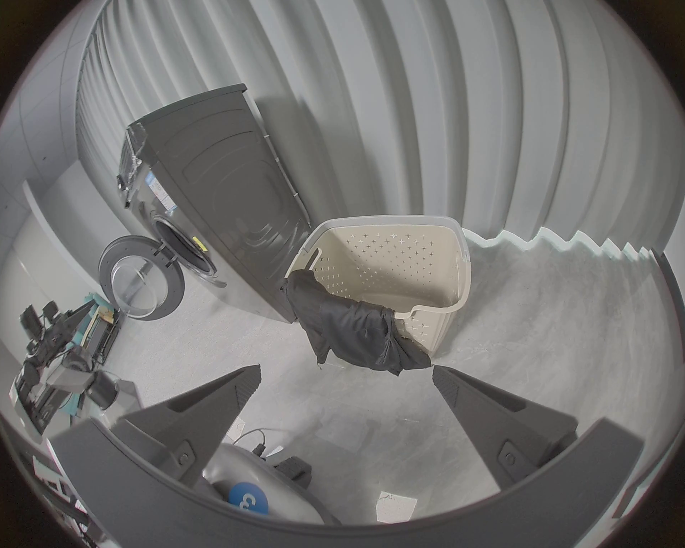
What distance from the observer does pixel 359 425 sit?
0.456 metres

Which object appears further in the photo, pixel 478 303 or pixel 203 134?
pixel 478 303

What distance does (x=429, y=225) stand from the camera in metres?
0.421

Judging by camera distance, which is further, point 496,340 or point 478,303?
point 478,303

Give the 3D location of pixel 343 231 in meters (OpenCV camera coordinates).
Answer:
(0.002, -0.127, 0.541)

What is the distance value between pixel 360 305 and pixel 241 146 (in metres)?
0.584

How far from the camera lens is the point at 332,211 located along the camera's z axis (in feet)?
2.960

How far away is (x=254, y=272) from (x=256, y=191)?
0.265m

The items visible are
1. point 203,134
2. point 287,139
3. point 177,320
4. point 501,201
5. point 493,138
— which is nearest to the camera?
point 203,134

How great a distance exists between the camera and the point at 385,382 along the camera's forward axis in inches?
20.39

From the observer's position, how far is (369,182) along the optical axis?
0.770m

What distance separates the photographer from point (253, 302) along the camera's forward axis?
0.699 metres

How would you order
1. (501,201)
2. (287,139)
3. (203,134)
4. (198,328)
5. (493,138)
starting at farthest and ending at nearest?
(198,328)
(287,139)
(501,201)
(493,138)
(203,134)

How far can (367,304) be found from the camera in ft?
1.127

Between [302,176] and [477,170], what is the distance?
71.9cm

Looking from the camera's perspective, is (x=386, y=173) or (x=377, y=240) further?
(x=386, y=173)

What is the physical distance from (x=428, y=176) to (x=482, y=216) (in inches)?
11.36

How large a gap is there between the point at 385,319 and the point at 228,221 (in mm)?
487

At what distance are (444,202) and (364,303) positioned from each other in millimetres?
592

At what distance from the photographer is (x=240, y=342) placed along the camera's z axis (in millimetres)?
805

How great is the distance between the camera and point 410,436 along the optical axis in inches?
15.53

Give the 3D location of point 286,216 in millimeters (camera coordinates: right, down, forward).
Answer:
(-215, -219, 679)

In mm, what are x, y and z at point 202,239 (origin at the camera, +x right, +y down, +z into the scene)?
(-375, -92, 423)
